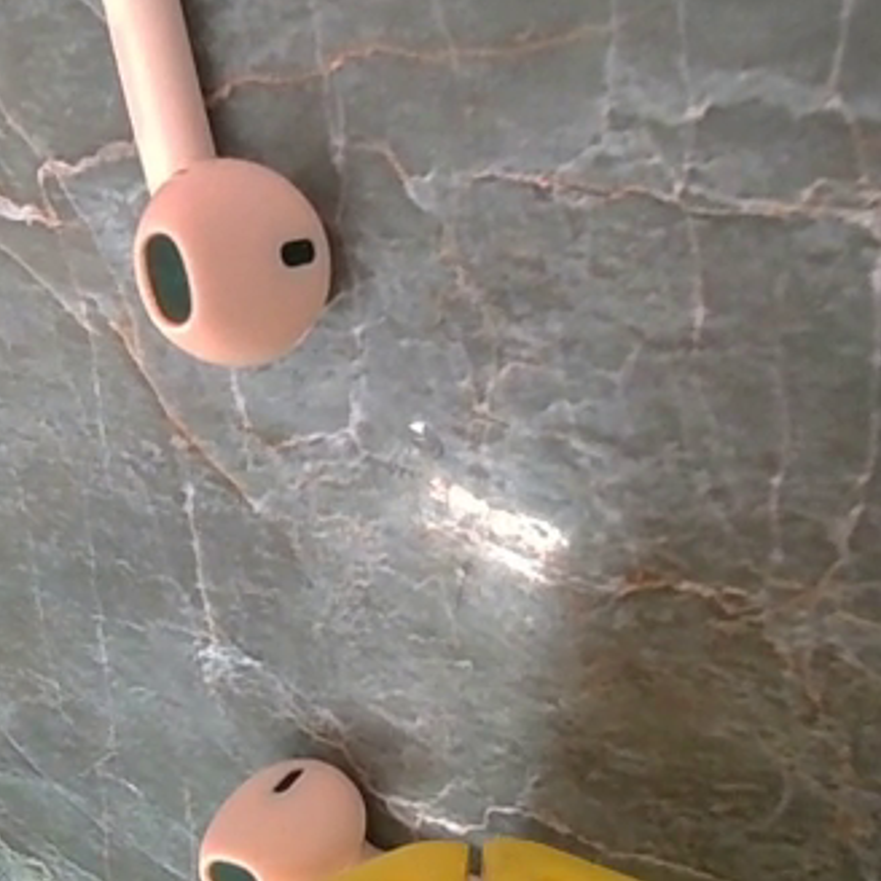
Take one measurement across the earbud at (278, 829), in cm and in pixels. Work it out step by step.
Physical span ≈ 1.6 cm
Endpoints: (201, 859), (364, 797)
Span in pixels = √((364 − 201)² + (859 − 797)²) = 174 px
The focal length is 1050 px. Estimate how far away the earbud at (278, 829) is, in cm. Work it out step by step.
Distance = focal length × physical span ÷ span in pixels = 1050 × 1.6 ÷ 174 = 9.7 cm
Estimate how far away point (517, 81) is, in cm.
7.5
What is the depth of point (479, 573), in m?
0.090
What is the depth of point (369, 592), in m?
0.097
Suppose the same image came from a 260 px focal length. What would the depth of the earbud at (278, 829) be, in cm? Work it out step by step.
Distance = focal length × physical span ÷ span in pixels = 260 × 1.6 ÷ 174 = 2.4 cm
